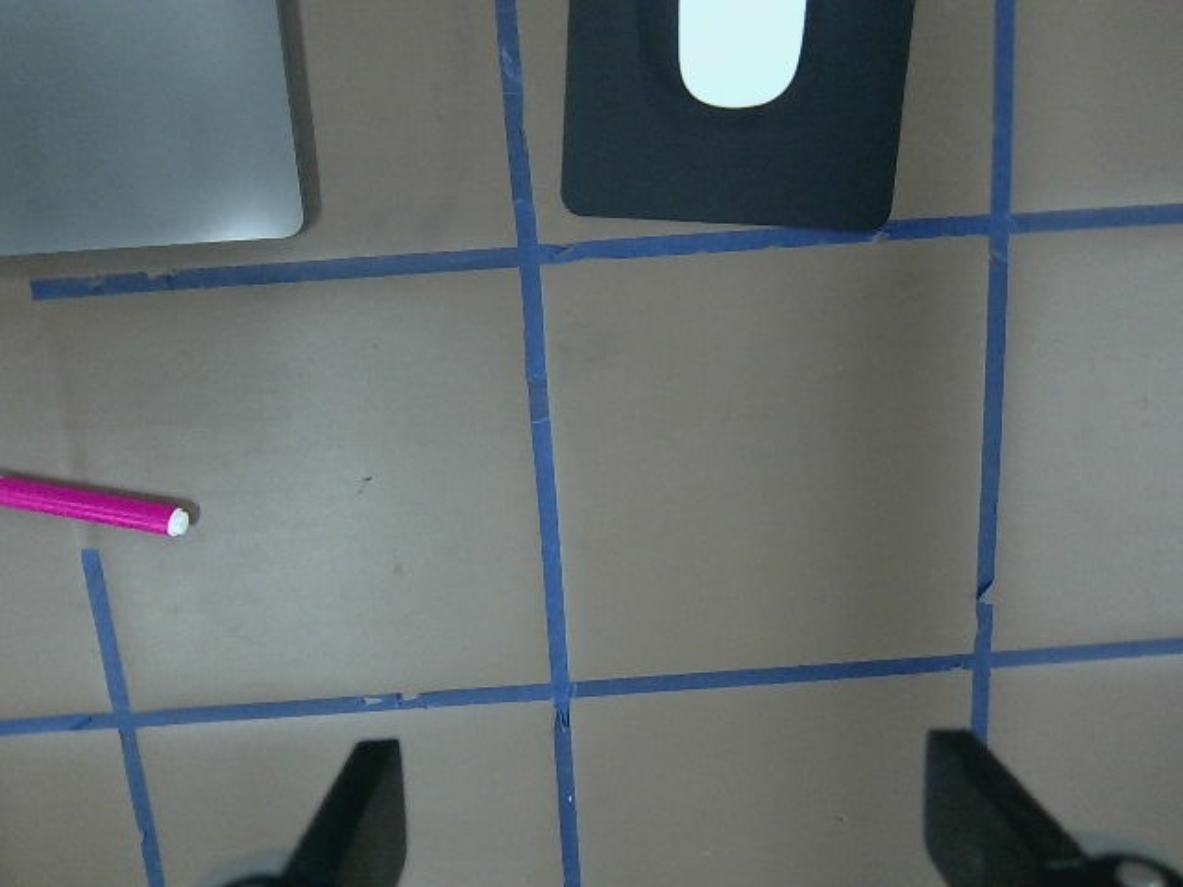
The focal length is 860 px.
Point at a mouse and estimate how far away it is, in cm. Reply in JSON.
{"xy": [740, 48], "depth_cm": 40.0}
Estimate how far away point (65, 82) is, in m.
0.405
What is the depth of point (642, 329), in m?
0.443
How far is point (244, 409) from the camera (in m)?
0.447
